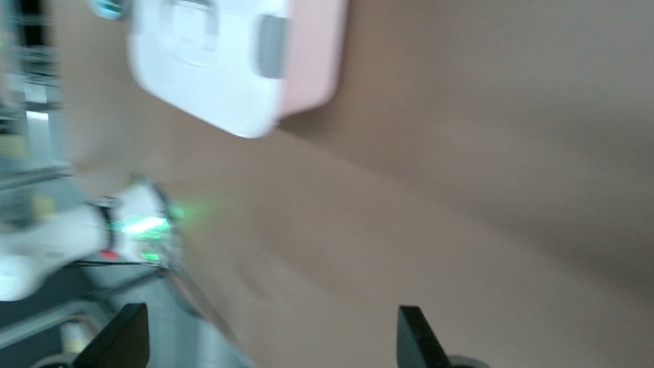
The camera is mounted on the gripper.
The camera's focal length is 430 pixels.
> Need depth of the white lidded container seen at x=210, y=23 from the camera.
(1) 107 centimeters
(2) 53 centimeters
(2)
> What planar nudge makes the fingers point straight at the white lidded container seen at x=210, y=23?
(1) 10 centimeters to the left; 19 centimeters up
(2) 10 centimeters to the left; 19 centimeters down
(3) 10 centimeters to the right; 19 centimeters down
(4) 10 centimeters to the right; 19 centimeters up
(1)
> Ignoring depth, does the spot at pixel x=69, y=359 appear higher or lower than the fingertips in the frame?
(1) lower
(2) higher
(1)
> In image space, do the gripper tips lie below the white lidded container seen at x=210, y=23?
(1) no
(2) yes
(2)
